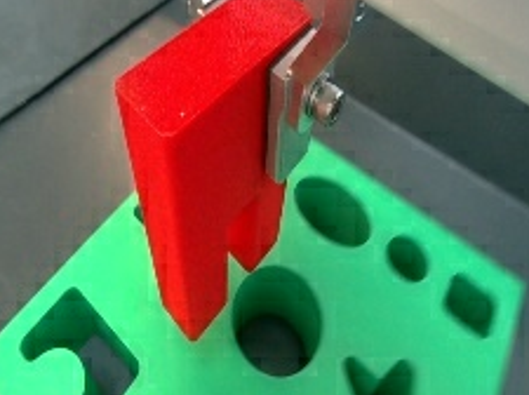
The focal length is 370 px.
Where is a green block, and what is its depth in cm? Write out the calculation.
Pixel: (400, 325)
Endpoints: (8, 325), (516, 325)
Apparent span = 516 - 8 = 508 px
True span ≈ 29.4 cm
Depth = focal length * true span / apparent span = 370 * 29.4 / 508 = 21.4 cm
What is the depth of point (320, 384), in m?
0.20
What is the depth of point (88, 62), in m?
0.41
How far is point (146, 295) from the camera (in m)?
0.22
